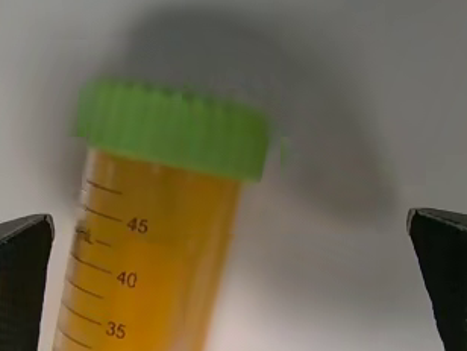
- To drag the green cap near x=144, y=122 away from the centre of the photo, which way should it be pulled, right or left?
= left
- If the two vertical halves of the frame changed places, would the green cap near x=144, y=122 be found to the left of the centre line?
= no
